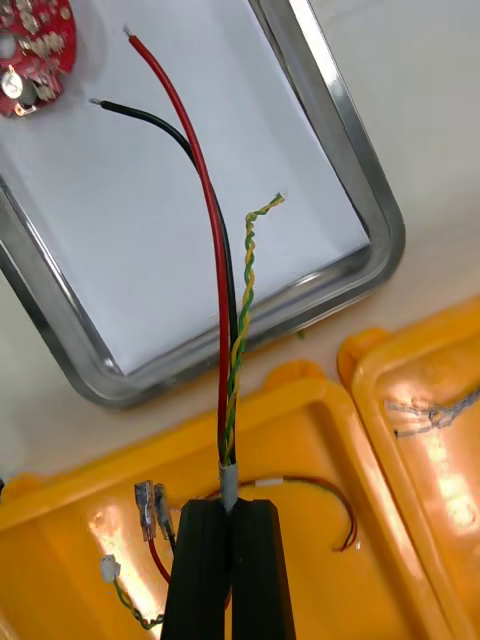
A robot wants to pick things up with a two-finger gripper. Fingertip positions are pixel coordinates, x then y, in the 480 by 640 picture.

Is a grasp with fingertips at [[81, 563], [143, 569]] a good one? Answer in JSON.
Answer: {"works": true}

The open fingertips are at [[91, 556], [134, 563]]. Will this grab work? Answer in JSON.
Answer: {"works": true}

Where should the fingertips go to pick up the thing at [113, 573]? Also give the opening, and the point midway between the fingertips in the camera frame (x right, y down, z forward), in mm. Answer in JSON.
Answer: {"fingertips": [[91, 564], [134, 567]], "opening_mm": 38, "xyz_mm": [-103, 214, 340]}

